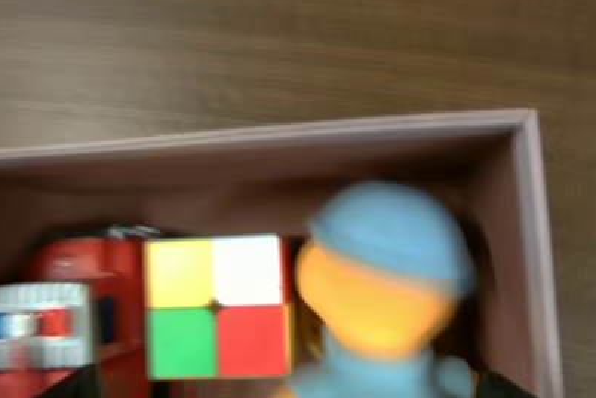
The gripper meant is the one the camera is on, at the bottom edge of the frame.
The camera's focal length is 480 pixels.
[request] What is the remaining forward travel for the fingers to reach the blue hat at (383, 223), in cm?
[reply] 5.9 centimetres.
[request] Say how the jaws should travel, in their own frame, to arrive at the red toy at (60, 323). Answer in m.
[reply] Left by 0.078 metres / down by 0.026 metres / forward by 0.054 metres.
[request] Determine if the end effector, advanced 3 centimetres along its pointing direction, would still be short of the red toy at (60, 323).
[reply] Yes.
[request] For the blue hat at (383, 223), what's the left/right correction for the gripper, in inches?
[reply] Right by 1.0 inches.
